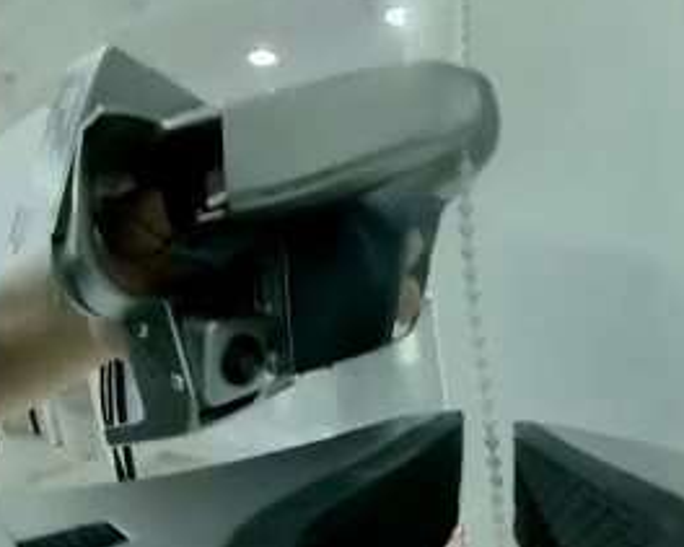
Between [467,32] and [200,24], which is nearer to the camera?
[467,32]

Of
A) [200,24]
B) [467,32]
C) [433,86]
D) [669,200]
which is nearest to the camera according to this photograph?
[433,86]

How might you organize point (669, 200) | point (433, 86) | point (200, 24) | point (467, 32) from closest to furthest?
point (433, 86) → point (669, 200) → point (467, 32) → point (200, 24)

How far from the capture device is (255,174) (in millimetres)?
111

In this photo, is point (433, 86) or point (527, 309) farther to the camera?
point (527, 309)

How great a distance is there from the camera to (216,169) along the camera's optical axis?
126 millimetres

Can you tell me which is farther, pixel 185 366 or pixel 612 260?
pixel 612 260

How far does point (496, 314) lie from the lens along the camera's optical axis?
245 millimetres

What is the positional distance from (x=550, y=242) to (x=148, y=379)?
0.739 ft

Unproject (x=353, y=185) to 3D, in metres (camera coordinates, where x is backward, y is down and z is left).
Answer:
(-0.109, -0.024, -0.003)

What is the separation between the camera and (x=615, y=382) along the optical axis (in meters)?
0.21

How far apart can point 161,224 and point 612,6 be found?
0.968 feet

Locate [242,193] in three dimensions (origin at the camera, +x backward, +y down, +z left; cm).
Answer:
(-11.3, -2.2, 2.8)

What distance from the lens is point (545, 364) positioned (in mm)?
231

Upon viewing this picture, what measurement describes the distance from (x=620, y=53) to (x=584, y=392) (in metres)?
0.24

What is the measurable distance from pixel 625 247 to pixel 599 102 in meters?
0.10

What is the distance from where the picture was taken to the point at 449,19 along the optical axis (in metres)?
0.25

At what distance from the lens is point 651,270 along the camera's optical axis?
192 mm

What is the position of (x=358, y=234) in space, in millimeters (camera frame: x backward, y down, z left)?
(-136, -13, -5)

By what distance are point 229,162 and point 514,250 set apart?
190 millimetres

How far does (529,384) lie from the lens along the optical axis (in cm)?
23.6

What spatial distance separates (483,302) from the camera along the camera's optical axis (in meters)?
0.25

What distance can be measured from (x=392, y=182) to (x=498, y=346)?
0.18m
